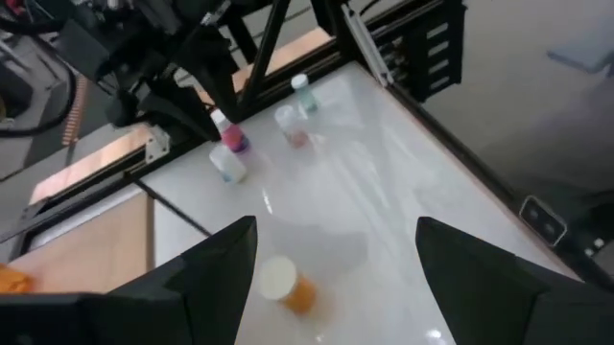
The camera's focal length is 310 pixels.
<question>Depth of the point at (171, 25) from the viewer?
[a] 43.1 cm
[b] 24.8 cm</question>
<answer>b</answer>
<question>Looking at this photo, is the point at (571, 306) or the point at (379, 209) farther from where the picture was taken?
[a] the point at (571, 306)
[b] the point at (379, 209)</question>
<answer>b</answer>
<question>How far is the point at (153, 251) from the point at (379, 209)?
[a] 14.9 cm
[b] 25.8 cm</question>
<answer>b</answer>
<question>How far away does the point at (231, 312) sit from the point where this was shot?
[a] 14.3 cm
[b] 8.2 cm</question>
<answer>b</answer>
<question>Between the point at (579, 158) and the point at (571, 306), how far is it?
[a] 117.7 cm
[b] 204.4 cm
[c] 67.8 cm</question>
<answer>c</answer>
<question>which one is more distant the point at (294, 261) or the point at (153, 251)
[a] the point at (153, 251)
[b] the point at (294, 261)</question>
<answer>b</answer>
<question>Let me know the depth of the point at (579, 158).
[a] 14.7 cm
[b] 55.8 cm
[c] 28.6 cm</question>
<answer>b</answer>
